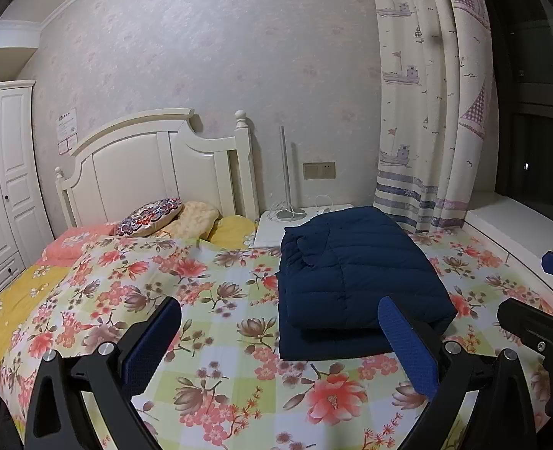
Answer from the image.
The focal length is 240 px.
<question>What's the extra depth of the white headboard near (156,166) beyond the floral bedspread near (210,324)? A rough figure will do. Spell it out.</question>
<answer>Eighty-four centimetres.</answer>
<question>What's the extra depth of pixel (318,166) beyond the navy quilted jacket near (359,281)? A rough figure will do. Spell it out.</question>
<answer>Ninety-seven centimetres.</answer>
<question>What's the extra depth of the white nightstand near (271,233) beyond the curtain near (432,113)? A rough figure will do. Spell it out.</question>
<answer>Forty-four centimetres.</answer>
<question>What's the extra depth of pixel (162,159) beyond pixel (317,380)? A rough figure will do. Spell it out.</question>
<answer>Ninety-five centimetres.</answer>
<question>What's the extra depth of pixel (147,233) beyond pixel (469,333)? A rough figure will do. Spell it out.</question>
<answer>Sixty-eight centimetres.</answer>
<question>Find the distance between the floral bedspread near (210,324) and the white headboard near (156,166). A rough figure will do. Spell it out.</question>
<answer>One hundred fifteen centimetres.</answer>
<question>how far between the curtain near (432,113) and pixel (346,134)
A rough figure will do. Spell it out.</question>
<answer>Fifty-seven centimetres.</answer>
